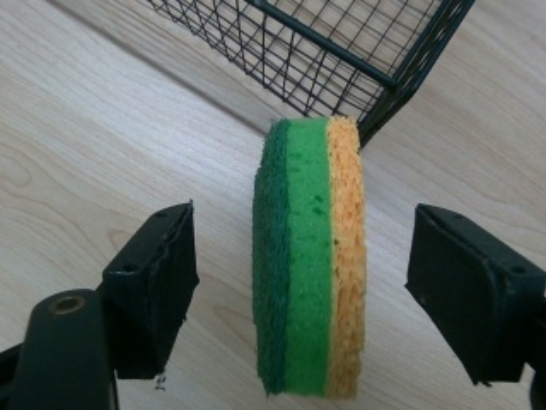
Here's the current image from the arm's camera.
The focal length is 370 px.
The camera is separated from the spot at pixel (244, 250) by 19.3 centimetres.
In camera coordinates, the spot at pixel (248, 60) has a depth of 21.0 centimetres.
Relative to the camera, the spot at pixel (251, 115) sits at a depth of 20.5 centimetres.
